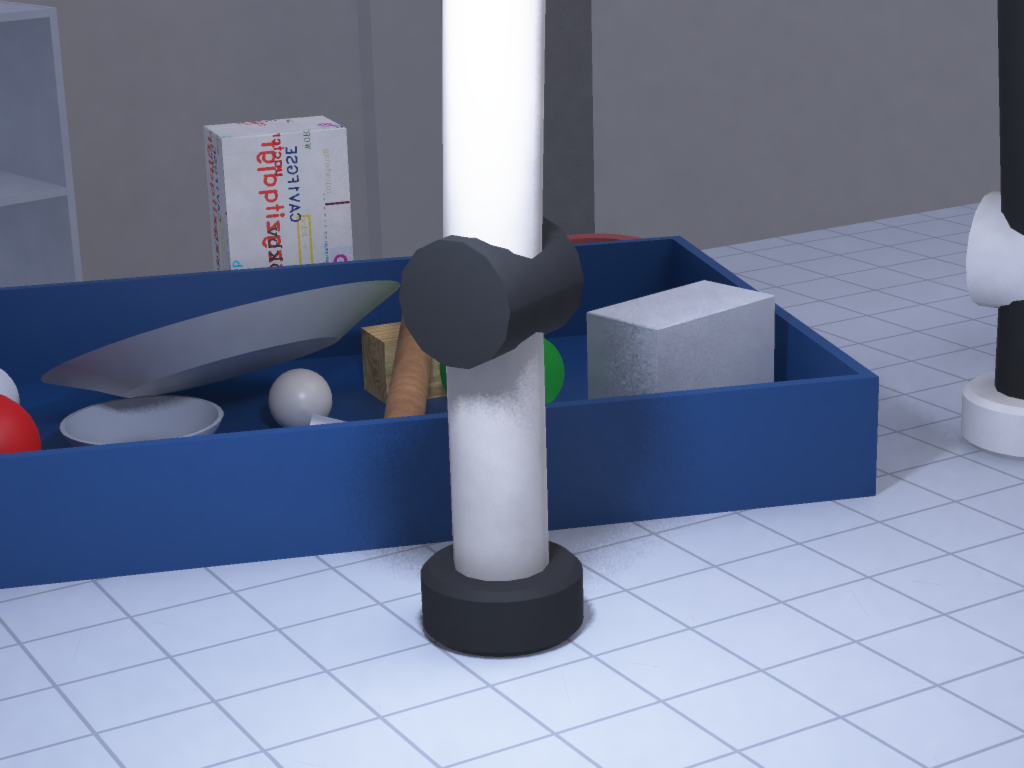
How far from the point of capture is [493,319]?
35.00 inches

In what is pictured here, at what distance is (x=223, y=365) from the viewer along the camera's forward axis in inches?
48.74

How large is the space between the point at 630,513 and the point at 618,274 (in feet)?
1.33

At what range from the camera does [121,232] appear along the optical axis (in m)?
4.13

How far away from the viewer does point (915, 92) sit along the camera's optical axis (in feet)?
12.93

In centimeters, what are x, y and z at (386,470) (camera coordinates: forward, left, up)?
(107.2, 7.1, -4.9)

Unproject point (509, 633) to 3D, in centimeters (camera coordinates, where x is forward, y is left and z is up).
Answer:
(93.6, 0.1, -12.3)

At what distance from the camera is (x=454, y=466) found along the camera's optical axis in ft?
3.09

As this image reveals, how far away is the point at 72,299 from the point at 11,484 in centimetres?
39.3

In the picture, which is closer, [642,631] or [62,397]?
[642,631]

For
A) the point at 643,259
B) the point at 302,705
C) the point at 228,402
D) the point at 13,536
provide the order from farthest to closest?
the point at 643,259 > the point at 228,402 > the point at 13,536 > the point at 302,705

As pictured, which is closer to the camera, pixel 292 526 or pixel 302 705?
pixel 302 705

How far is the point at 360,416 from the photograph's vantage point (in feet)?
4.30

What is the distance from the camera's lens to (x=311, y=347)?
128.4 centimetres

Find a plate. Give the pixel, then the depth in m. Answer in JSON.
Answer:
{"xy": [223, 342], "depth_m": 1.183}

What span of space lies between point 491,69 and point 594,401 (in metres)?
0.28

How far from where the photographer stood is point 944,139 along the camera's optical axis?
396.5 centimetres

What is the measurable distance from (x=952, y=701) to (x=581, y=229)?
10.503ft
